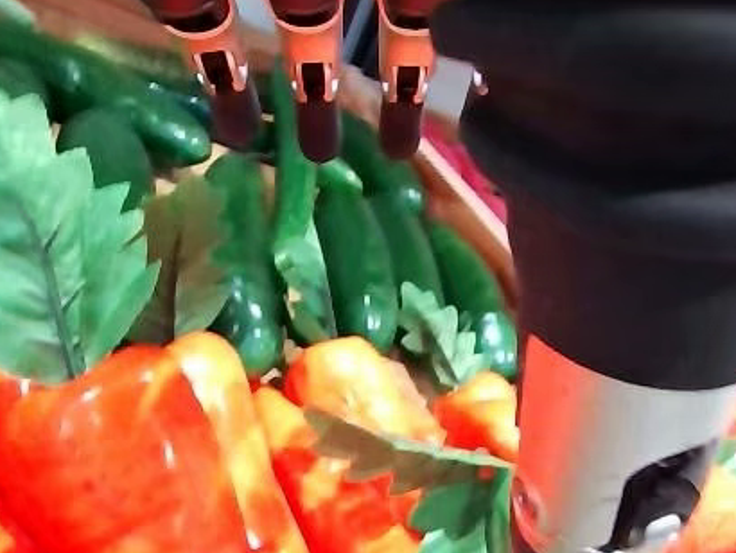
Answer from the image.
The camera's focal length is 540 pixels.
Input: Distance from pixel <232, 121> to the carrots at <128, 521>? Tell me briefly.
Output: Somewhere around 10.6 cm.
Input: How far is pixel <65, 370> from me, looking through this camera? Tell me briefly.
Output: I'd estimate 14.6 cm.
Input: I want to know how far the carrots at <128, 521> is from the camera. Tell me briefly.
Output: Depth: 12.6 cm.
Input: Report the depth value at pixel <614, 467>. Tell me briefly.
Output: It's roughly 7.6 cm from the lens.
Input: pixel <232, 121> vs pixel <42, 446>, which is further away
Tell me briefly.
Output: That's pixel <232, 121>.
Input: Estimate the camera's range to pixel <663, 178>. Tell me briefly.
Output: About 5.5 cm from the camera.
